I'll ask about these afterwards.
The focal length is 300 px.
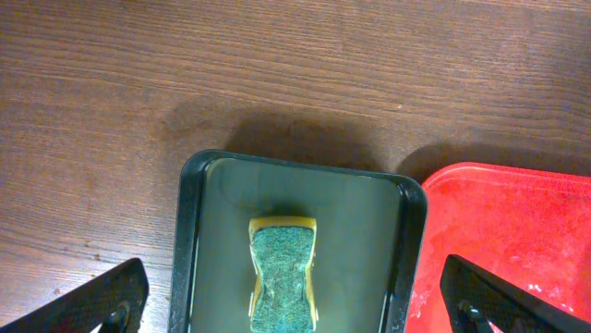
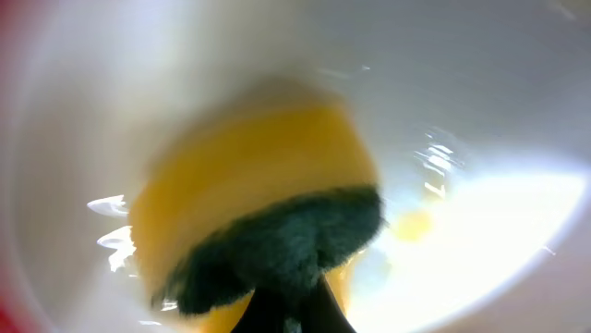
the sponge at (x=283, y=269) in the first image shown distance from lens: 0.241 m
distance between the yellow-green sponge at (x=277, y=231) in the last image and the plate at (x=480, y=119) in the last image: 0.065 m
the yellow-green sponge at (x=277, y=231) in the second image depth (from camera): 0.081 m
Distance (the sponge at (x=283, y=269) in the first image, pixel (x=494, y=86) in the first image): 0.238 m
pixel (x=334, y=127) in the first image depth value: 0.263 m
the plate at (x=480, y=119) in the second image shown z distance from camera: 0.084 m
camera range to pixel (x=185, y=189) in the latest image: 0.082 m
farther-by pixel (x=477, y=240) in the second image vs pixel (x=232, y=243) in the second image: 0.026 m
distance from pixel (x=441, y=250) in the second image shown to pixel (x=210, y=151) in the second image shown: 0.089 m
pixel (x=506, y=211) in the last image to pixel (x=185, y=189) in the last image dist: 0.106 m
